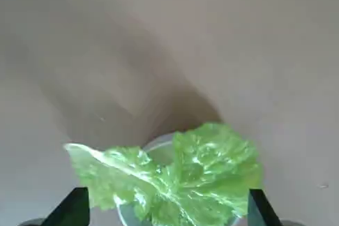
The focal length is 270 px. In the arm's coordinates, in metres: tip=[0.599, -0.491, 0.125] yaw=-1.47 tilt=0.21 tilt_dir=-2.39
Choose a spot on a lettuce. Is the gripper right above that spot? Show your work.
Lettuce: pixel (177, 178)
Going straight down, the gripper lands at: (162, 119)
Error right in the image ≈ 0.009 m
Error up in the image ≈ -0.024 m
Image right, in the arm's axes = (cos(yaw), sin(yaw)) = (cos(-1.47), sin(-1.47)) = (0.101, -0.995)
Image up, in the arm's axes = (-sin(yaw), cos(yaw)) = (0.995, 0.101)
Move = error right × image right + error up × image up = 0.009 × (0.101, -0.995) + (-0.024) × (0.995, 0.101) = (-0.023, -0.011) m
Goal = tip + move = (0.599, -0.491) + (-0.023, -0.011) = (0.576, -0.502) m
Length of the move = √((-0.023)² + (-0.011)²) = 0.025 m
Lined up (within 0.02 m)? 0.025 ≥ 0.02, so no
